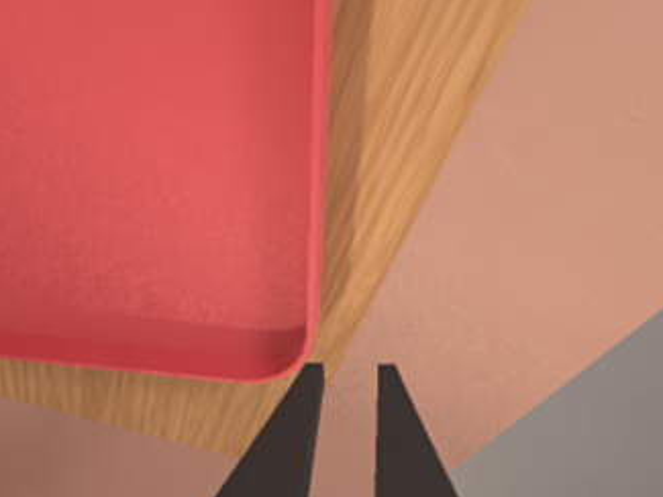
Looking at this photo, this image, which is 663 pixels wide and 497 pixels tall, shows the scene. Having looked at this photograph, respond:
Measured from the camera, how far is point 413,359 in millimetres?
245

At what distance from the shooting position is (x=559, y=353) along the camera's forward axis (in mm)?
230

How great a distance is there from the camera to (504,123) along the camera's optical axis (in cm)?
17.9

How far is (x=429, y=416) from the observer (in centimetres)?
26.6

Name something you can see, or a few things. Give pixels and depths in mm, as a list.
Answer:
- tray (100, 139): 202 mm

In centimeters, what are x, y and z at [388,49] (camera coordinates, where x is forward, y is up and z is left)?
(17.3, 7.0, -2.1)

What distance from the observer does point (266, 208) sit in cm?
20.7

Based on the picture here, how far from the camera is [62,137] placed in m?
0.204

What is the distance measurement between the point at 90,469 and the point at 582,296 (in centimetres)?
34.7

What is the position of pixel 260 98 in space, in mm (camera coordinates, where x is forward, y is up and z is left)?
(185, 55, 25)

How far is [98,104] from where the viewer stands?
19.5cm

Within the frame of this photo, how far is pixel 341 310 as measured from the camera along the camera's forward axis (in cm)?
23.3
